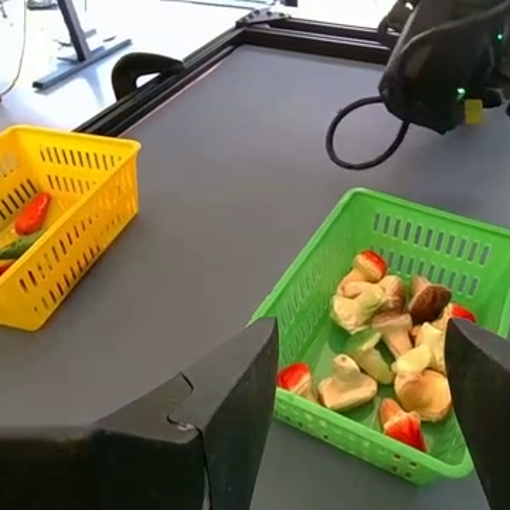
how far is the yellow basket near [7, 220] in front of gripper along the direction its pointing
244 millimetres
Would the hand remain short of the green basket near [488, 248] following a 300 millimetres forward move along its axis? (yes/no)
no
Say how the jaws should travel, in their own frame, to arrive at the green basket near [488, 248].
right by 88 millimetres, then down by 32 millimetres, then forward by 164 millimetres
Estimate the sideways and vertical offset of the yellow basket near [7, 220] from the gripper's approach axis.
left by 255 millimetres, then down by 36 millimetres
